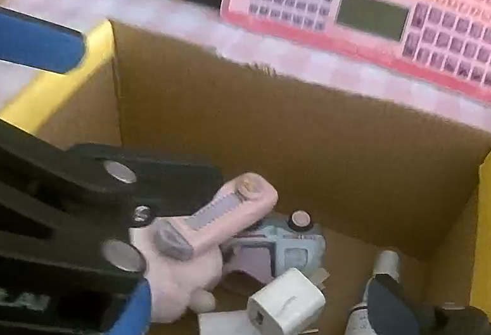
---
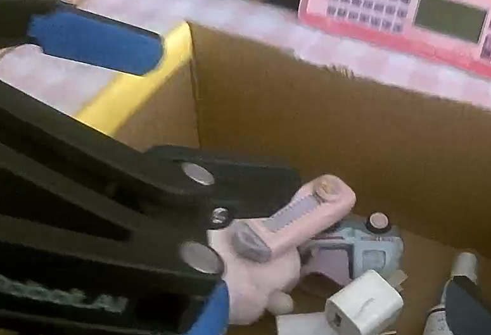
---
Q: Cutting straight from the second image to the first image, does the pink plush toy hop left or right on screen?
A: Left
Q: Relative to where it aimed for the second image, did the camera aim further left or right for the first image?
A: Right
